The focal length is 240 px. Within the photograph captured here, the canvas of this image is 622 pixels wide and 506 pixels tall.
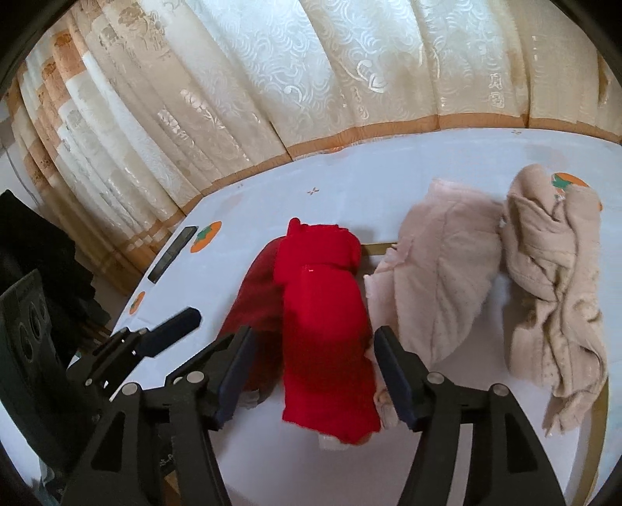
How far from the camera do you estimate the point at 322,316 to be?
0.447ft

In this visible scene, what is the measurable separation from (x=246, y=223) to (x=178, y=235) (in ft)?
0.870

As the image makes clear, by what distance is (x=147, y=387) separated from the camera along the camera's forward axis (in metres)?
0.242

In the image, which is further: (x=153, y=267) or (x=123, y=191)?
(x=123, y=191)

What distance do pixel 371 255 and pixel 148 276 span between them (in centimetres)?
51.9

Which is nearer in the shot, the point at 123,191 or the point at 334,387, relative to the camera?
the point at 334,387

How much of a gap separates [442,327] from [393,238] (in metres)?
0.132

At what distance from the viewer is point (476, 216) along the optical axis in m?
0.110

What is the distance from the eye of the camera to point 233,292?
0.286 m

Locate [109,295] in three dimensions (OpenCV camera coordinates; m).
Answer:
(-1.347, 0.179, 1.137)

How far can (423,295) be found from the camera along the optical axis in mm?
120

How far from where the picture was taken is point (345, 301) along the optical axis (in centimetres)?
14.0

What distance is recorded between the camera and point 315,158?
45.2cm

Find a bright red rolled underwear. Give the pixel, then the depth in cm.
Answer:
(324, 331), 13.1 cm

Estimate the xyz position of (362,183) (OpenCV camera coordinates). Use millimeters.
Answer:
(69, -121, 321)

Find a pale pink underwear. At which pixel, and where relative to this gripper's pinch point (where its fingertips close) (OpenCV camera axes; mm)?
[440, 280], offset (66, -30, -15)

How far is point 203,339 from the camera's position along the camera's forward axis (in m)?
0.254

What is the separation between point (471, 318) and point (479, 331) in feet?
0.127

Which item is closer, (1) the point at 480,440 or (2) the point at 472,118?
(1) the point at 480,440
